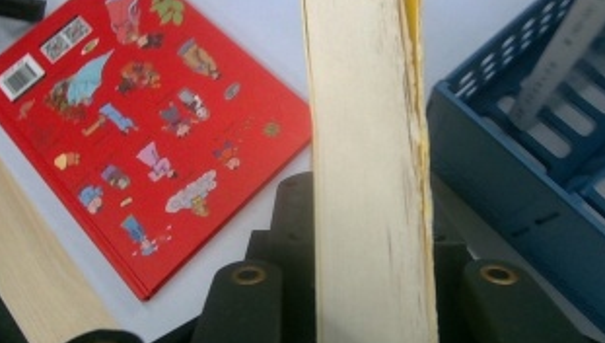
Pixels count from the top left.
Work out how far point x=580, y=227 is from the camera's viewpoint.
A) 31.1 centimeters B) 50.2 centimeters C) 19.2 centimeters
C
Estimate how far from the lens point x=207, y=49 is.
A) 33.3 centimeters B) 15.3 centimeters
A
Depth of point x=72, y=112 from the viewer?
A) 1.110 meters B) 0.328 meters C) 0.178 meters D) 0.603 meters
B
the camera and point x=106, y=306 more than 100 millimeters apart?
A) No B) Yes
B
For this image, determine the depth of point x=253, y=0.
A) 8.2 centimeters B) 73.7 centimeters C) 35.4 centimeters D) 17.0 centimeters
C
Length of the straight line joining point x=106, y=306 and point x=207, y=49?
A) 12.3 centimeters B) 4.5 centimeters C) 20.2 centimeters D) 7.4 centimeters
C
